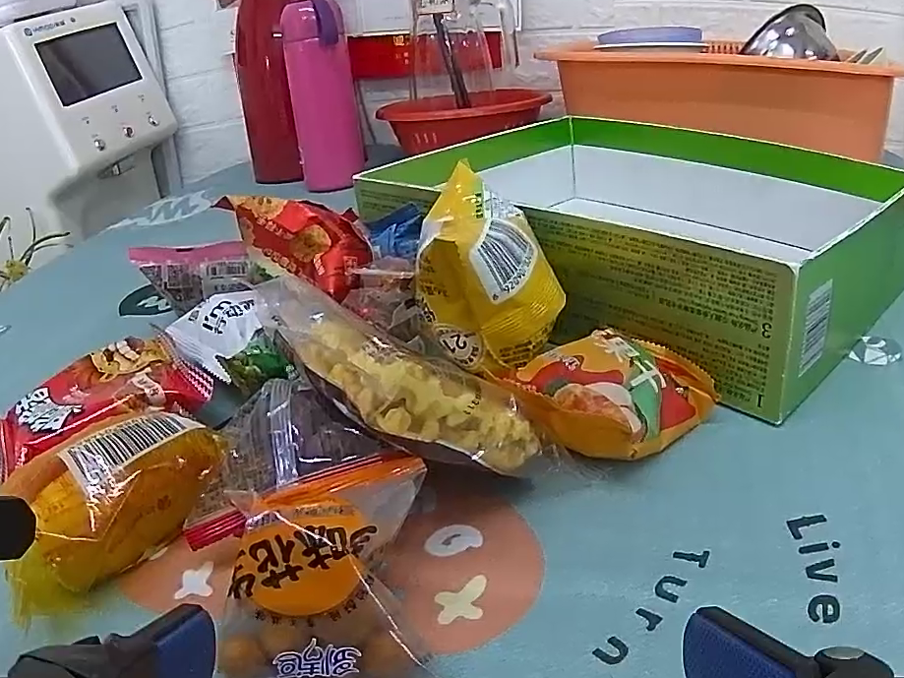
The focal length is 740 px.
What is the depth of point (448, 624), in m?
0.211
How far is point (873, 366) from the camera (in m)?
0.301
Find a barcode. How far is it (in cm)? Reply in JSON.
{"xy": [817, 316], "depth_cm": 26.3}
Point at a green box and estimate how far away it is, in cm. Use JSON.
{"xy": [752, 259], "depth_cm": 24.7}
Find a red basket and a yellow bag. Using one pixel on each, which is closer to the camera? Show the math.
Red basket: at (424, 125), depth ≈ 66.3 cm
Yellow bag: at (489, 289), depth ≈ 26.7 cm
Compare the depths: 26.7 < 66.3
Closer to the camera: yellow bag
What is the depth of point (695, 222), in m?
0.475
